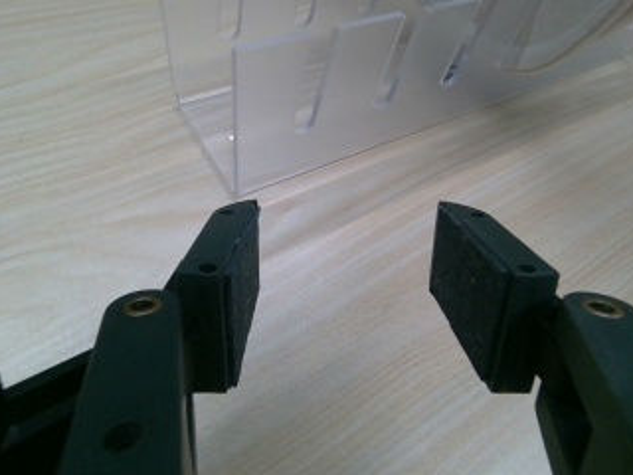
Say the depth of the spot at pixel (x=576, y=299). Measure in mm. 73
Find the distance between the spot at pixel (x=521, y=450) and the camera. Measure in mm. 137
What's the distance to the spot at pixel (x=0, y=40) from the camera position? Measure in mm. 215
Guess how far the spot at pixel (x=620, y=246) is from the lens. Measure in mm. 195
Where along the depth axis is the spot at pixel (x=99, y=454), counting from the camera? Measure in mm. 47
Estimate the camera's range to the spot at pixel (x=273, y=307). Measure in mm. 154
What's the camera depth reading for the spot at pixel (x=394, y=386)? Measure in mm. 143
